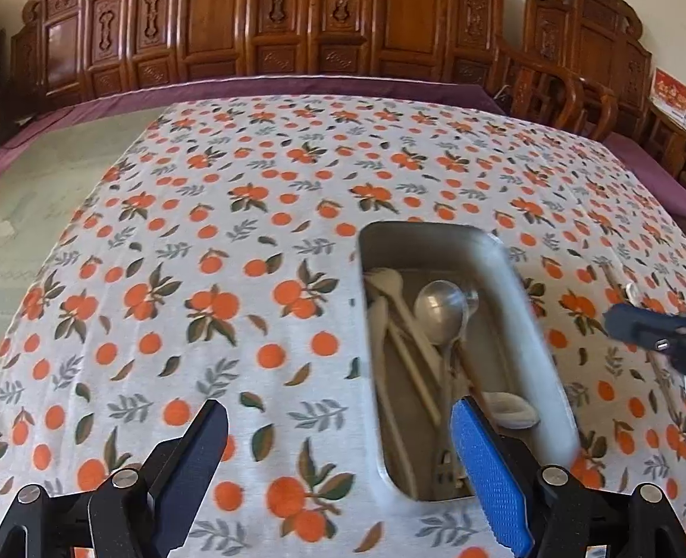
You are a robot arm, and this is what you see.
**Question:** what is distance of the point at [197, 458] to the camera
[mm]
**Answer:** 88 mm

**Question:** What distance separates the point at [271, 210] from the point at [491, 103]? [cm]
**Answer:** 100.9 cm

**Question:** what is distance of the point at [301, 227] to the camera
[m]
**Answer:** 0.363 m

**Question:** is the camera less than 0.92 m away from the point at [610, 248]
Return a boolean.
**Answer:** true

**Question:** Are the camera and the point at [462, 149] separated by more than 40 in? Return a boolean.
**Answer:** false

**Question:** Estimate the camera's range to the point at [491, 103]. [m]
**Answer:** 1.043 m

